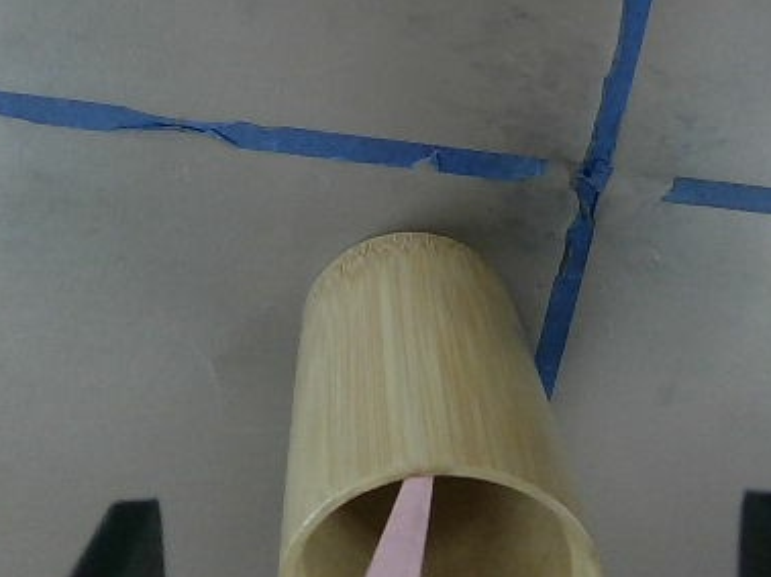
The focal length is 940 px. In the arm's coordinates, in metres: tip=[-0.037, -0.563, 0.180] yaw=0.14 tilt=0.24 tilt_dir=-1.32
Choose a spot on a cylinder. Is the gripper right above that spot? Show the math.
Cylinder: at (415, 378)
Going straight down, the gripper lands at: (395, 178)
Error right in the image ≈ 0.000 m
Error up in the image ≈ -0.027 m
Image right, in the arm's axes = (cos(yaw), sin(yaw)) = (cos(0.14), sin(0.14)) = (0.990, 0.140)
Image up, in the arm's axes = (-sin(yaw), cos(yaw)) = (-0.140, 0.990)
Move = error right × image right + error up × image up = 0.000 × (0.990, 0.140) + (-0.027) × (-0.140, 0.990) = (0.004, -0.027) m
New position = tip + move = (-0.037, -0.563) + (0.004, -0.027) = (-0.033, -0.590) m
Distance to move = √(0.004² + (-0.027)²) = 0.027 m
Lined up (within 0.02 m)? 0.027 ≥ 0.02, so no
